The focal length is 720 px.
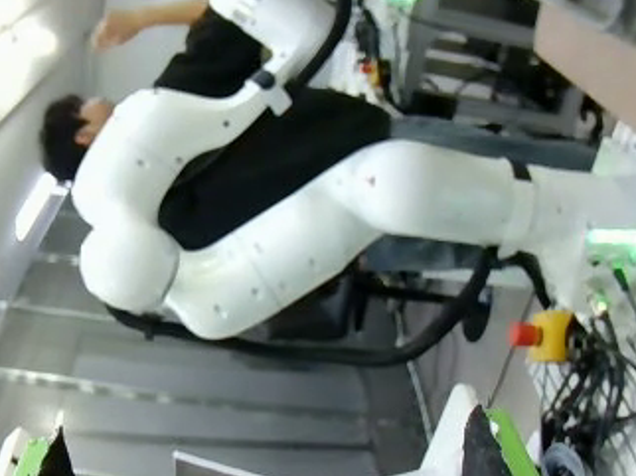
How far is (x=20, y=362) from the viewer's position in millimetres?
3877

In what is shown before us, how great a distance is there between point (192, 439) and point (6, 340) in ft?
4.13

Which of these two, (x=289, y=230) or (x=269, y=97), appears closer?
(x=289, y=230)

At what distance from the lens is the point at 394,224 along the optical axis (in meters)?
0.81

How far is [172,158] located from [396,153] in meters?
0.27

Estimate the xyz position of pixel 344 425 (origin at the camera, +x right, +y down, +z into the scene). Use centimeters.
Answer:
(17.1, 111.9, 423.9)

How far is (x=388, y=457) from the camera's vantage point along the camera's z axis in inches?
164.59

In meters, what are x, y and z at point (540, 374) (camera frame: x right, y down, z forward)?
(0.358, 0.215, 1.109)

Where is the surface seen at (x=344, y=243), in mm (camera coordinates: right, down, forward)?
(32, 7, 849)

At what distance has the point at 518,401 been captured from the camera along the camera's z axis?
2975mm

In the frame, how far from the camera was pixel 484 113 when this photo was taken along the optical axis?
8.168 feet

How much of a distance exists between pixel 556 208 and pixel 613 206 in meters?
0.09

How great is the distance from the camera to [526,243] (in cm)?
89.0

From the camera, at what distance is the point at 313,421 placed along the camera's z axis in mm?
4201

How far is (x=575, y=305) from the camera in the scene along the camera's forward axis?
0.94 meters

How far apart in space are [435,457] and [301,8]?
798mm

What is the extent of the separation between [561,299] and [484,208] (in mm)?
205

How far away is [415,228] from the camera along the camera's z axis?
819 millimetres

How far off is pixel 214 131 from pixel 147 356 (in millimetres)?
3510
